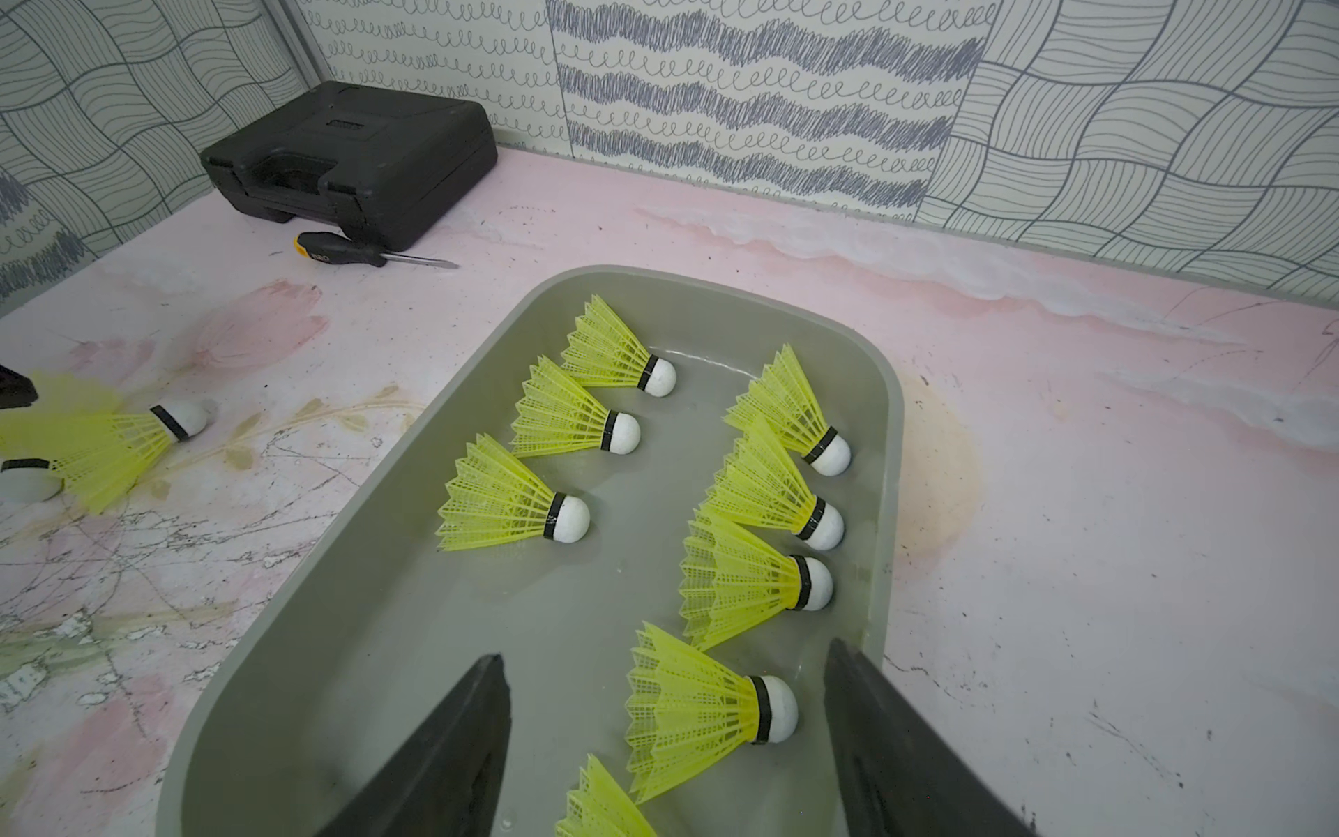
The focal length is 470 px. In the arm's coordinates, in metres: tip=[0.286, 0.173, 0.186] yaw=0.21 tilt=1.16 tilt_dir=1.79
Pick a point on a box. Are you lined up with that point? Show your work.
Box: at (406, 651)
Where the gripper would land, going straight down: (671, 751)
Offset right in the image ≈ -0.146 m
Offset up in the image ≈ 0.046 m
Image right, in the arm's axes = (cos(yaw), sin(yaw)) = (cos(0.21), sin(0.21)) = (0.978, 0.208)
Image up, in the arm's axes = (-sin(yaw), cos(yaw)) = (-0.208, 0.978)
Move = offset right × image right + offset up × image up = -0.146 × (0.978, 0.208) + 0.046 × (-0.208, 0.978) = (-0.152, 0.015) m
Target = tip + move = (0.286, 0.173) + (-0.152, 0.015) = (0.134, 0.188) m
Distance to move = √((-0.152)² + 0.015²) = 0.153 m
Lined up (within 0.02 m)? 0.153 ≥ 0.02, so no
